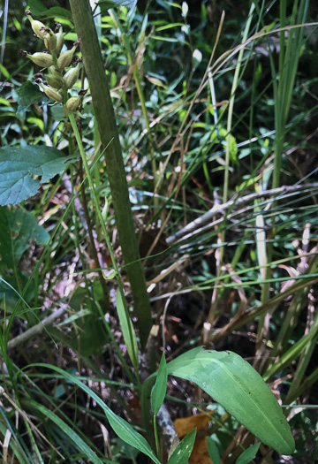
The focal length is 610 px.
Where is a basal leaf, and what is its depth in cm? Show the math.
Position in the image: (238, 393)
Edge pixels: (188, 351), (294, 444)
Size in the image = √((294 − 188)² + (444 − 351)²) = 141 px
True size ≈ 6.4 cm
Depth = focal length × true size / size in the image = 610 × 6.4 / 141 = 27.7 cm
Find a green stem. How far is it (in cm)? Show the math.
Position in the image: (102, 224)
Edge pixels: (64, 107), (136, 372)
Size in the image = √((136 − 64)² + (372 − 107)²) = 275 px
True size ≈ 13.0 cm
Depth = focal length × true size / size in the image = 610 × 13.0 / 275 = 28.8 cm
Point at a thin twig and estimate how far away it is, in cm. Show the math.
Position in the image: (36, 328)
Edge pixels: (8, 348), (66, 308)
Size in the image = √((66 − 8)² + (348 − 308)²) = 70 px
True size ≈ 4.4 cm
Depth = focal length × true size / size in the image = 610 × 4.4 / 70 = 38.3 cm
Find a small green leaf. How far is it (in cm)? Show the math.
Position in the image: (127, 330)
Edge pixels: (117, 289), (137, 368)
Size in the image = √((137 − 117)² + (368 − 289)²) = 81 px
True size ≈ 4.6 cm
Depth = focal length × true size / size in the image = 610 × 4.6 / 81 = 34.6 cm
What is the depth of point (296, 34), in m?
0.383
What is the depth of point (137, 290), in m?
0.376
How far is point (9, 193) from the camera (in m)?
0.306
